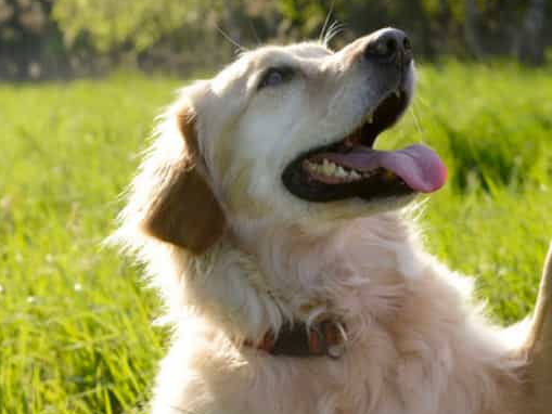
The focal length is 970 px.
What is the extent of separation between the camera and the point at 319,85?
2.56 m

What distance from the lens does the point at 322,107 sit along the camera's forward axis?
2.51m

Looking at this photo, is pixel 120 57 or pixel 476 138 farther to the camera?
pixel 120 57

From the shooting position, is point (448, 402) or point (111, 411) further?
point (111, 411)

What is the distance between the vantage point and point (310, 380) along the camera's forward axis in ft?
7.25

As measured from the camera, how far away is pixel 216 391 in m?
2.19

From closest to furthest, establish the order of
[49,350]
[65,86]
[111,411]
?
[111,411], [49,350], [65,86]

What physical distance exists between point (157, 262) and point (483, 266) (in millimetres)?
1379

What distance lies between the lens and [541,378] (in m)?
2.16

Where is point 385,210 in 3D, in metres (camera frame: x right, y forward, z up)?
(0.26, 2.28, -0.01)

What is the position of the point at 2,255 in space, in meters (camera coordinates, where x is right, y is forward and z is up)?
(-1.31, 4.66, -0.23)

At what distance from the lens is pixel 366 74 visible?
96.9 inches

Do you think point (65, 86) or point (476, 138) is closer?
point (476, 138)

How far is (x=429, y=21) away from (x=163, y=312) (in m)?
28.5

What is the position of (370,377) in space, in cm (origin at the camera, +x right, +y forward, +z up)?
(21, 218, -39)

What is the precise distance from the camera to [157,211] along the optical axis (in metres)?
2.43

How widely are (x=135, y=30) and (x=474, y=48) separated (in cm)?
1358

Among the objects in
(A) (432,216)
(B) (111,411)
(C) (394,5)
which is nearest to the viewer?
(B) (111,411)

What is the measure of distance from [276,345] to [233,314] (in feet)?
0.45

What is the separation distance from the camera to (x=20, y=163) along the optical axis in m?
7.18

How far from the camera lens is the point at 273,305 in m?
2.40

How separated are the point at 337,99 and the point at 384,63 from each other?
15 cm

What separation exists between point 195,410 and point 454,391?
1.92ft
